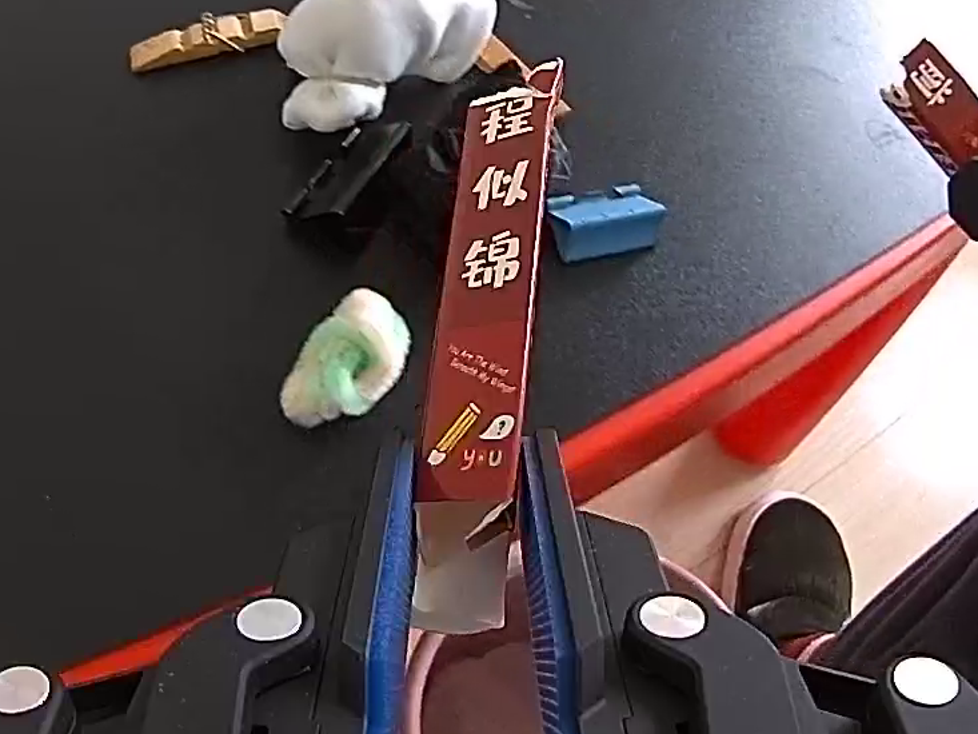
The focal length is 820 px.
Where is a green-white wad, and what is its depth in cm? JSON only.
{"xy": [346, 374], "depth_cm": 19.7}
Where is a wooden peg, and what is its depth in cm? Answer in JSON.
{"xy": [206, 47], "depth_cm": 27.1}
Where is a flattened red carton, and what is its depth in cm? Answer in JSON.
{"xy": [495, 227], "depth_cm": 13.8}
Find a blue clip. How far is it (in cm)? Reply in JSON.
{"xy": [602, 220], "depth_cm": 23.7}
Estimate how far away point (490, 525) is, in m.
0.110
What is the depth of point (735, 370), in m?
0.230
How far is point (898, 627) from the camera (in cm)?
37.4
